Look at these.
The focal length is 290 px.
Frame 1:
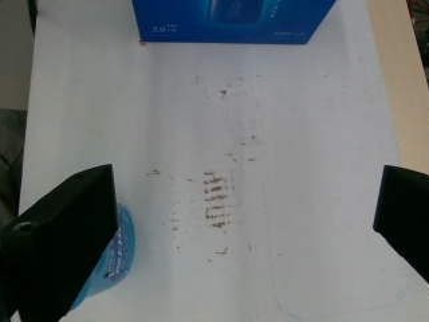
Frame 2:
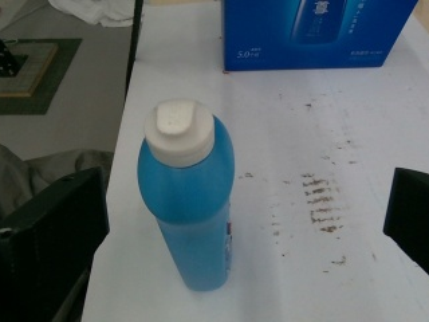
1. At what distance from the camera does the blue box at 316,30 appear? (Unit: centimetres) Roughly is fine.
39 cm
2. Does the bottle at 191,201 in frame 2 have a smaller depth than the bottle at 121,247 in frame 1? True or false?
true
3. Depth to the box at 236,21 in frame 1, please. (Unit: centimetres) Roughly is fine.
38 cm
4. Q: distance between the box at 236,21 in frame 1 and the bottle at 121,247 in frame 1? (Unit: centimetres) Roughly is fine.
31 cm
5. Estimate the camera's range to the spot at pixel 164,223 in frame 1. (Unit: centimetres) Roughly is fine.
36 cm
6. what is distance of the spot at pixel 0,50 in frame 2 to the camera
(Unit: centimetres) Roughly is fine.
140 cm
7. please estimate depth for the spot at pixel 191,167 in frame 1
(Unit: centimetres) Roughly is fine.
38 cm
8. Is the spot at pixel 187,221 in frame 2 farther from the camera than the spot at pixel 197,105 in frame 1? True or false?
false
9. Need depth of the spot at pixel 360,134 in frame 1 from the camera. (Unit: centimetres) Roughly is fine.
41 cm
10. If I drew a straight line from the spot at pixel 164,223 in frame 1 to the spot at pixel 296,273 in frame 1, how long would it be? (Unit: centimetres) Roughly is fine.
18 cm
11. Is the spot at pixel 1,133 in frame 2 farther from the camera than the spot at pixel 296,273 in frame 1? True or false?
true
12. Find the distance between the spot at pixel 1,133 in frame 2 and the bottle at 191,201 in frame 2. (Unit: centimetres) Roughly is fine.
144 cm
